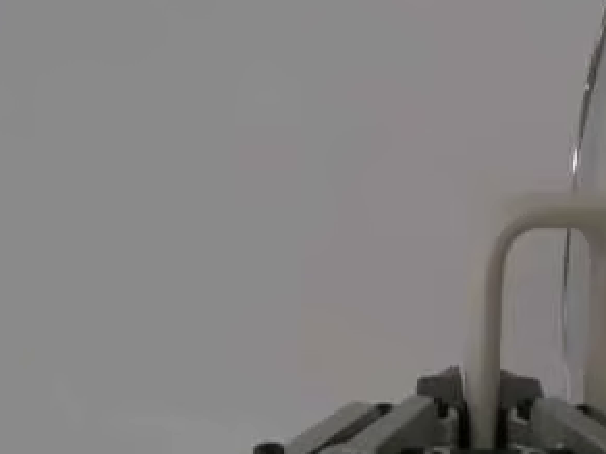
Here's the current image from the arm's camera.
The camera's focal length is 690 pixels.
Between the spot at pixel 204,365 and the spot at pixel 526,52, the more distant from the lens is the spot at pixel 204,365.
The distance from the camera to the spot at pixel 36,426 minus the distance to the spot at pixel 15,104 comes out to 8.8 cm.
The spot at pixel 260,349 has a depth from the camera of 60.8 cm.
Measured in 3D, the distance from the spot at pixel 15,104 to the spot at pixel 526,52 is 39.2 cm.
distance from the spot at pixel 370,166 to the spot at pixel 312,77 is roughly 8.3 cm
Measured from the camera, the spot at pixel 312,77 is 53.2 cm away.
